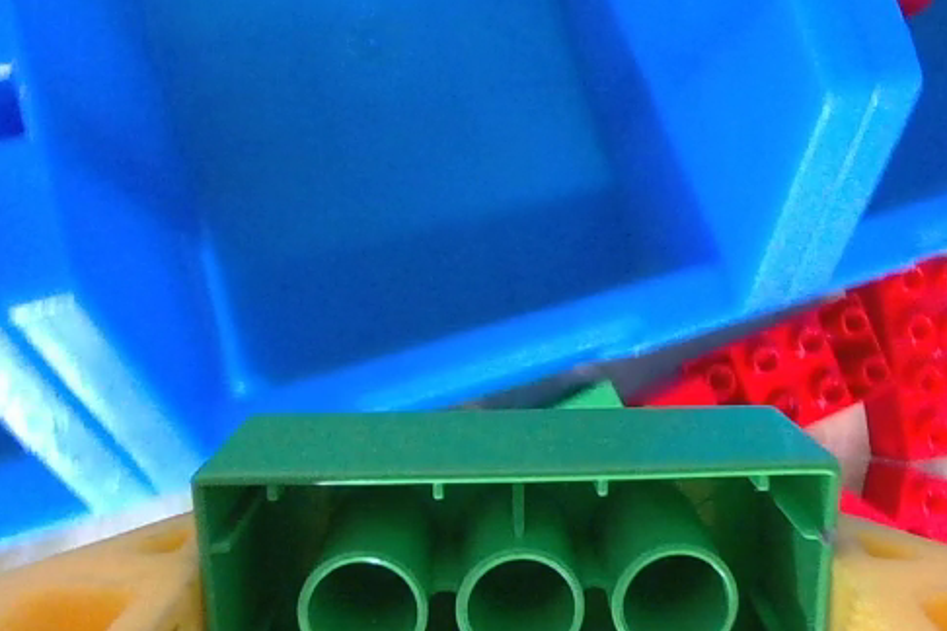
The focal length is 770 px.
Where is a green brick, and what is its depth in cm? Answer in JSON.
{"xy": [460, 571], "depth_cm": 7.8}
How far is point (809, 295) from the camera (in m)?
0.195
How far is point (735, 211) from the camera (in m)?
0.179
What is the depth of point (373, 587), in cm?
8.2
